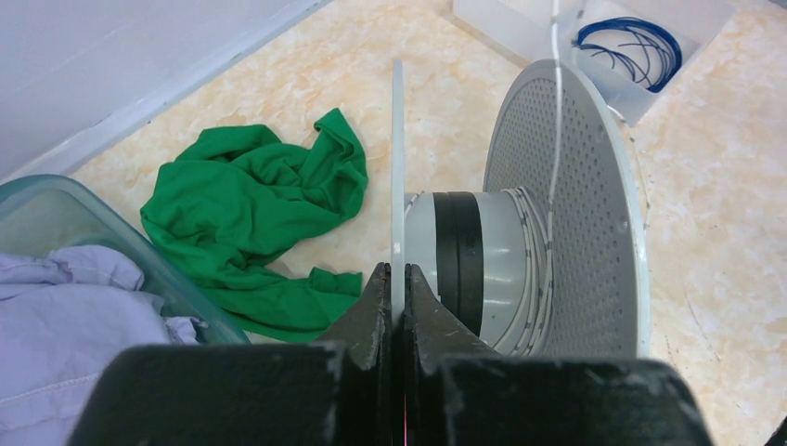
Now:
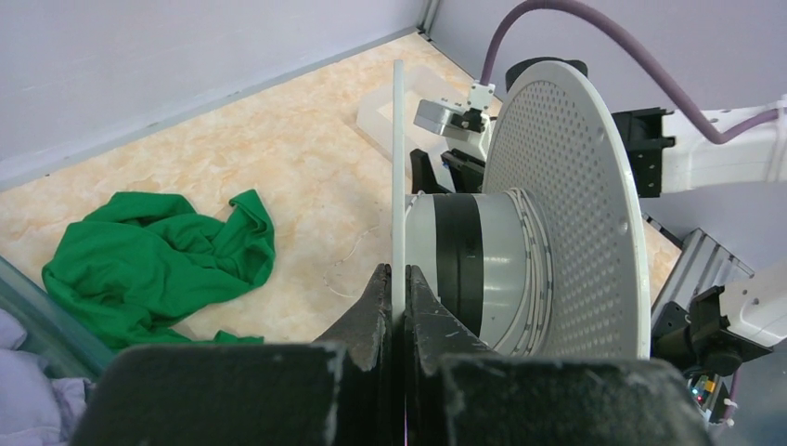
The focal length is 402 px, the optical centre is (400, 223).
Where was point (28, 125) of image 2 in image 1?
[123, 74]
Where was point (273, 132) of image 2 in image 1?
[356, 41]
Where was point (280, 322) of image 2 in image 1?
[379, 256]
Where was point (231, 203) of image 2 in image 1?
[316, 128]
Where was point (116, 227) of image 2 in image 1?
[201, 164]
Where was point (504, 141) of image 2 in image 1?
moved
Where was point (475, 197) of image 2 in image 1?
moved
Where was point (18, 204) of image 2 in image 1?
[129, 154]
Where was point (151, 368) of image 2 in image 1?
on the gripper
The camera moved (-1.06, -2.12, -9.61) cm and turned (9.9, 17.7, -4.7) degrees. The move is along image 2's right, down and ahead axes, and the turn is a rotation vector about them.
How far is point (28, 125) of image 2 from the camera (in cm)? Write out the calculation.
Match in image 1: (123, 74)
Lens distortion: small
Without the rotation = (123, 74) rotated by (-9.9, -17.7, 4.7) degrees = (-73, 82)
Shift in x = -73 - 28 = -101 px
Pixels from centre = -73 - 400 = -473 px
Depth = (focal length * move right - pixels from centre * move ahead) / shift = (402 * (-1.06) - (-473) * (-9.61)) / (-101) = (-426.12 - 4545.53) / (-101) = -4971.65 / (-101) = 49.2 cm
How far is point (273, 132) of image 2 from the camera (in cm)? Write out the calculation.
Match in image 1: (356, 41)
Lens distortion: small
Without the rotation = (356, 41) rotated by (-9.9, -17.7, 4.7) degrees = (242, 101)
Shift in x = 242 - 273 = -31 px
Pixels from centre = 242 - 400 = -158 px
Depth = (focal length * move right - pixels from centre * move ahead) / shift = (402 * (-1.06) - (-158) * (-9.61)) / (-31) = (-426.12 - 1518.38) / (-31) = -1944.5 / (-31) = 62.7 cm
